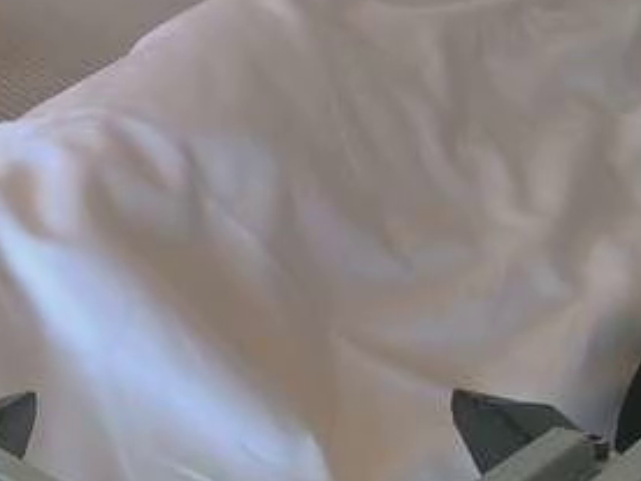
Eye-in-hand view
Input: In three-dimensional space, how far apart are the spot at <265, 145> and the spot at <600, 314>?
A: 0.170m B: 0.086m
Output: A: 0.170m
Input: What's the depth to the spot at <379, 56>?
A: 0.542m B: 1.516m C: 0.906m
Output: A: 0.542m
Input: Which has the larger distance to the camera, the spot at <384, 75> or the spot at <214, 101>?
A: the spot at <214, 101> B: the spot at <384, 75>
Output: B: the spot at <384, 75>
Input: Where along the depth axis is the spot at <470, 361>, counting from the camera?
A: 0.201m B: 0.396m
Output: B: 0.396m
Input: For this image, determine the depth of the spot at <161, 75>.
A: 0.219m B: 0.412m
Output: B: 0.412m
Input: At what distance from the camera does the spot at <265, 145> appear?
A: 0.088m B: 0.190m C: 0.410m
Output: C: 0.410m
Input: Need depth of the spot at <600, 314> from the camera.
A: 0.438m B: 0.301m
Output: A: 0.438m
